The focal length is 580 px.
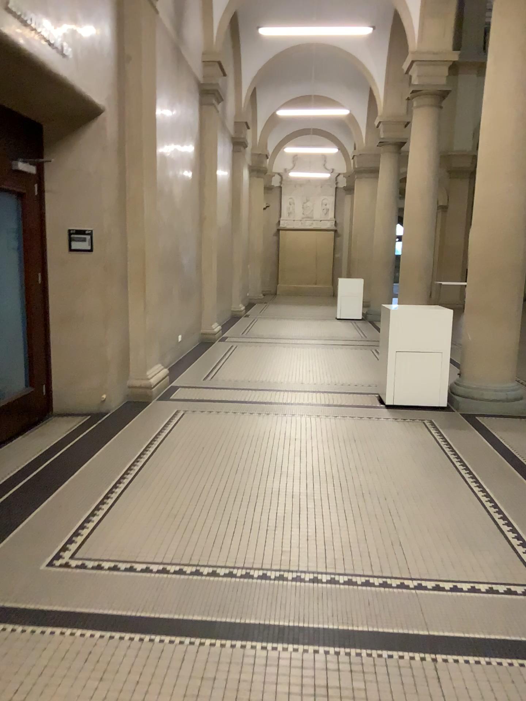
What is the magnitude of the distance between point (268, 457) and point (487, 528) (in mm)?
1628

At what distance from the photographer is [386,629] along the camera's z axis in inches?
92.0

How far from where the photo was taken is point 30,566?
2.75 metres

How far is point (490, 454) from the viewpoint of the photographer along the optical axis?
4.39 m

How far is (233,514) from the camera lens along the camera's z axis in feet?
11.0

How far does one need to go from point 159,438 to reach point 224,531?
1.71 metres

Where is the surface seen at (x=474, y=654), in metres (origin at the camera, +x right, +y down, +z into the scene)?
(0.80, 1.17, 2.22)

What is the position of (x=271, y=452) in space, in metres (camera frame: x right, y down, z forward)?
(0.05, 0.79, 4.43)

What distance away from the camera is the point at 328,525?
323 centimetres

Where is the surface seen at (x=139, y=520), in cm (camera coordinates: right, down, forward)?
(-70, 96, 326)

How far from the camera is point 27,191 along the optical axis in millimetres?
4777

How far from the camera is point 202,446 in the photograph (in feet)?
14.8

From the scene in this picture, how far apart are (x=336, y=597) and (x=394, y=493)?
1.26 metres

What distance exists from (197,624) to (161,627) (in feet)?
0.47

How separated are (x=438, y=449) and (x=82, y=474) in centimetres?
265

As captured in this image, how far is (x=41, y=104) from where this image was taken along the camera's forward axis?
445 cm

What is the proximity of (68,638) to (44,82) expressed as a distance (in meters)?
3.58

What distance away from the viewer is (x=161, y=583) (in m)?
2.63
